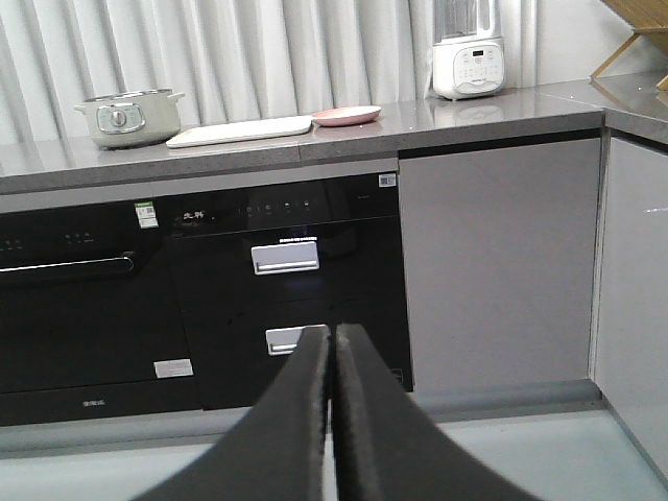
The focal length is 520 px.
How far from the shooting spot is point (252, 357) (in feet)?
4.625

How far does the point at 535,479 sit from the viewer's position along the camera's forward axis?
1247mm

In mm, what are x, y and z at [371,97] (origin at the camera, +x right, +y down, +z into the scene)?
(127, -476, 1784)

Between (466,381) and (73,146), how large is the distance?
1339mm

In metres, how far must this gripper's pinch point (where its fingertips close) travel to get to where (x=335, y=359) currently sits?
0.021

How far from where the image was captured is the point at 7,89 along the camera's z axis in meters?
1.798

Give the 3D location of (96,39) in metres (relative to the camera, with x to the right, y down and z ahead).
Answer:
(-0.785, -0.651, 1.722)

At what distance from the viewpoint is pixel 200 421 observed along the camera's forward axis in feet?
4.908

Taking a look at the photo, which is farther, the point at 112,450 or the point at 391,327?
the point at 112,450

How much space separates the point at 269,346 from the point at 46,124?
1.174 meters

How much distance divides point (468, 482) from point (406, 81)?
179.0cm

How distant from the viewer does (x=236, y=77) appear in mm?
1762

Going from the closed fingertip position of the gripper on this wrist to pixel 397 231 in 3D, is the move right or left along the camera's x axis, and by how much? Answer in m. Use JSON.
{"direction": "right", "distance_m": 0.155}

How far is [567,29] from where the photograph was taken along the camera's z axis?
1.680 metres

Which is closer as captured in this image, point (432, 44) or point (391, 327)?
point (391, 327)

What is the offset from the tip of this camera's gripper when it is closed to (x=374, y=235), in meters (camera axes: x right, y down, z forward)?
(0.099, -0.031, 1.160)

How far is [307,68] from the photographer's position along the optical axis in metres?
1.758

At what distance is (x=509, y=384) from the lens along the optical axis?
1430 millimetres

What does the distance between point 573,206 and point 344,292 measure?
0.591 m

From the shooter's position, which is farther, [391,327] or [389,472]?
[391,327]

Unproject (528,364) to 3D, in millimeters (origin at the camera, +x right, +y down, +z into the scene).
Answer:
(523, 348, 1405)

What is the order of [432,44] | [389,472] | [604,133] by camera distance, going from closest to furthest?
[389,472], [604,133], [432,44]

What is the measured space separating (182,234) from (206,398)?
19.40 inches

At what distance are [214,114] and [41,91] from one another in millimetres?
600

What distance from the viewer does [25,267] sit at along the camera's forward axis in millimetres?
1300

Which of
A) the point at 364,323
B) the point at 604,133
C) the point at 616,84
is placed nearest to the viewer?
the point at 604,133

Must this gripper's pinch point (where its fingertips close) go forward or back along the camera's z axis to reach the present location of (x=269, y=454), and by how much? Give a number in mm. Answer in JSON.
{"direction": "back", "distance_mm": 52}
